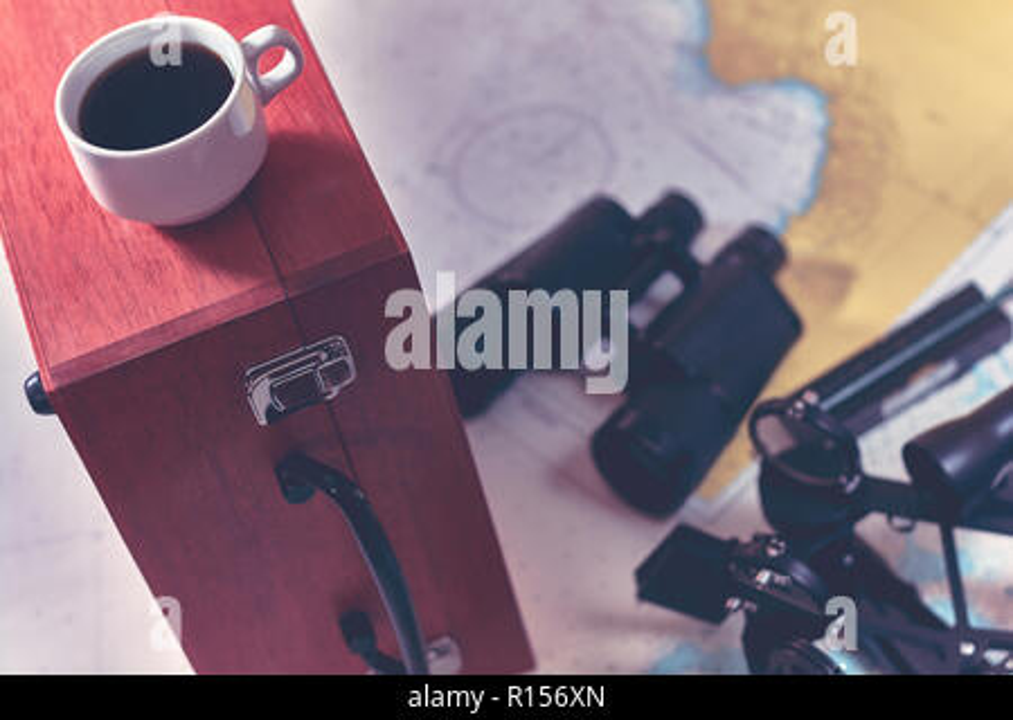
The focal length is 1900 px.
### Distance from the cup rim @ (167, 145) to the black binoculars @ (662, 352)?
Around 402 mm

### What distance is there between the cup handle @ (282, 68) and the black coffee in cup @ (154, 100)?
Around 55 mm

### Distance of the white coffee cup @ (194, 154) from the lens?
Around 739 mm

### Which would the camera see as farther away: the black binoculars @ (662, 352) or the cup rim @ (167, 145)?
The black binoculars

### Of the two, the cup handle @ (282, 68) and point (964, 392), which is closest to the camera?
The cup handle @ (282, 68)

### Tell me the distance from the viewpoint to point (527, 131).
Around 1276 mm

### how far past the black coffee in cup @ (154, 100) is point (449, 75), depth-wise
Around 541 mm

